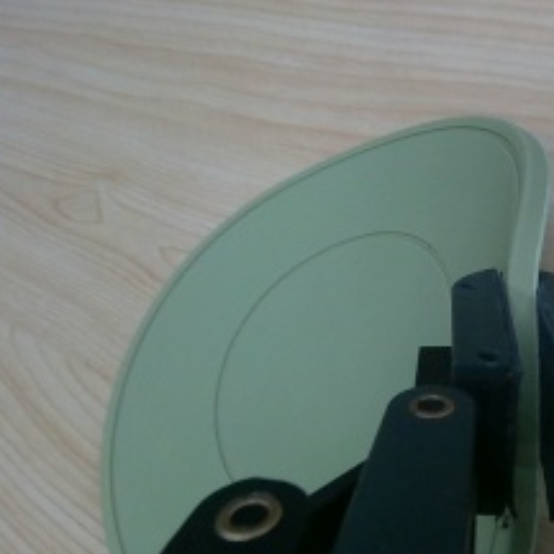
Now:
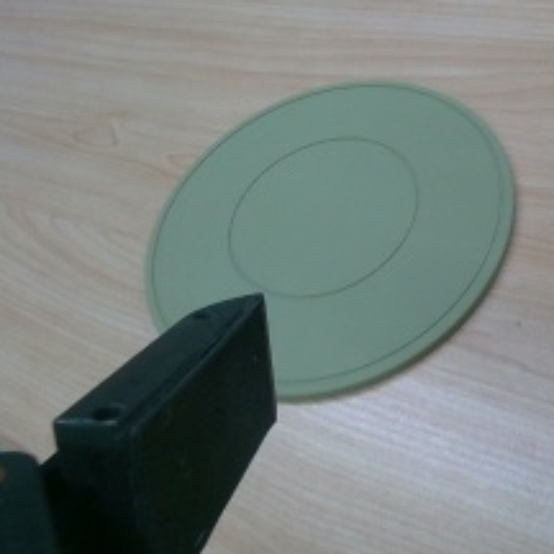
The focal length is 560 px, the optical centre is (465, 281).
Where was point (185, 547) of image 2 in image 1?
on the gripper
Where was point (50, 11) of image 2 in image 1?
[52, 21]
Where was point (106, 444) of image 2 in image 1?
on the gripper
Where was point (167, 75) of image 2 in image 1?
[172, 121]
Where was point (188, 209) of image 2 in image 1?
[175, 339]
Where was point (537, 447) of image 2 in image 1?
out of view
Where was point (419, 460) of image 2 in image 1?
out of view
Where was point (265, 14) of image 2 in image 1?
[299, 34]
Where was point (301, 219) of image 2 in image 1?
[324, 382]
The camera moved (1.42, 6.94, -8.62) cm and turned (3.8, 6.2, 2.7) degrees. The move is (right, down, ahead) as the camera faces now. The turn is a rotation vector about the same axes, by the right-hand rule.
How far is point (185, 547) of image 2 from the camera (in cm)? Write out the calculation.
Match in image 1: it moves with the camera, so can't triangulate
Depth by eye: about 6.9 cm
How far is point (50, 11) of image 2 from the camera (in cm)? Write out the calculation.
Match in image 1: (52, 21)
Lens distortion: too large to triangulate
Depth by eye: about 37.0 cm
